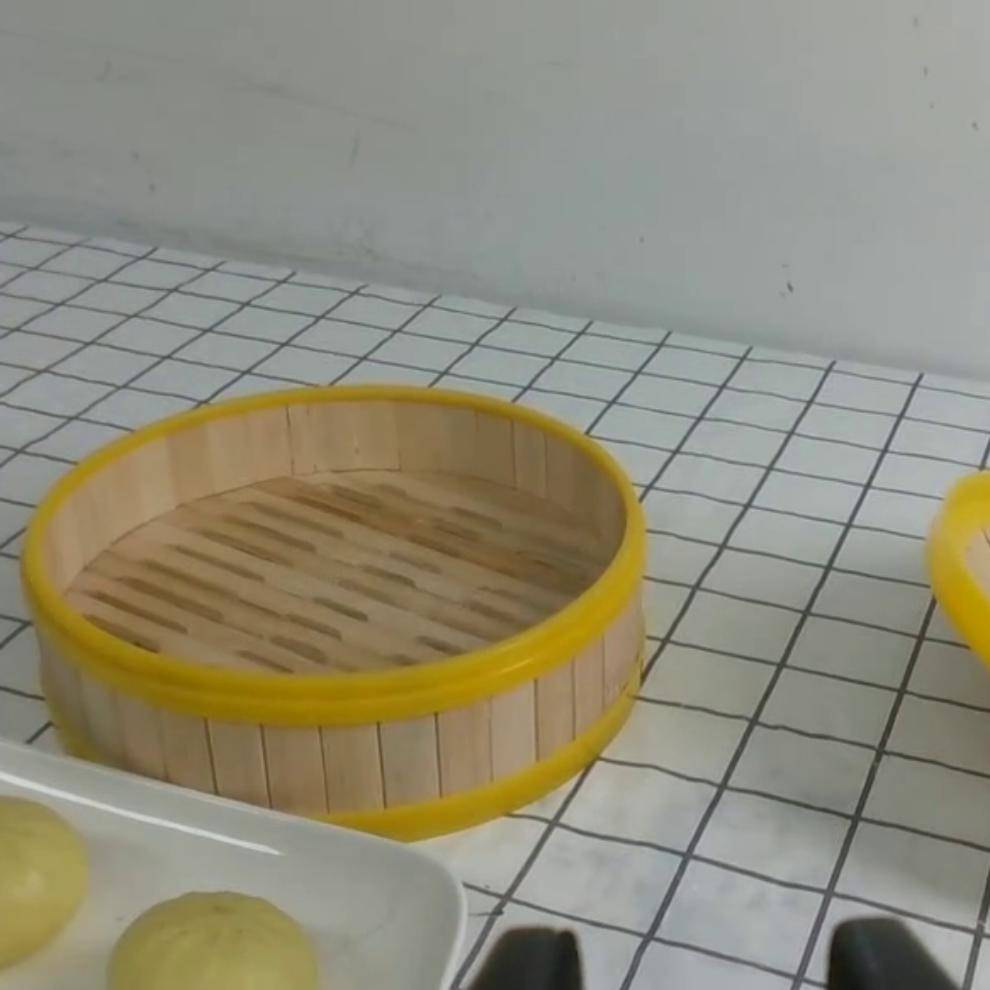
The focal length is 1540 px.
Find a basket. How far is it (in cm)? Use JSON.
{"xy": [337, 562], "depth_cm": 61.0}
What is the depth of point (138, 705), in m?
0.491
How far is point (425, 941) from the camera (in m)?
0.451
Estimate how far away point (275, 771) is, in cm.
49.1
